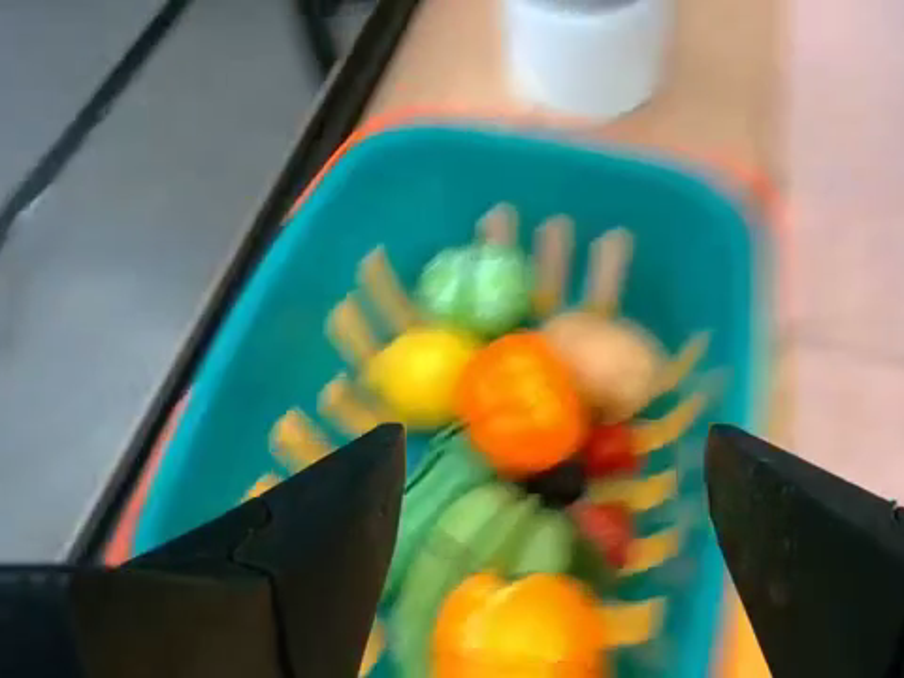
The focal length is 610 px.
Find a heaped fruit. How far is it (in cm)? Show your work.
Location: (516, 407)
Edge pixels: (480, 352), (562, 461)
Apparent span = √((562 − 480)² + (461 − 352)²) = 136 px
Physical span ≈ 4.9 cm
Distance = focal length × physical span ÷ apparent span = 610 × 4.9 ÷ 136 = 22.0 cm
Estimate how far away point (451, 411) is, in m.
0.248
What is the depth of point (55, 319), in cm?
135.9
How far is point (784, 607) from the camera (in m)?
0.080
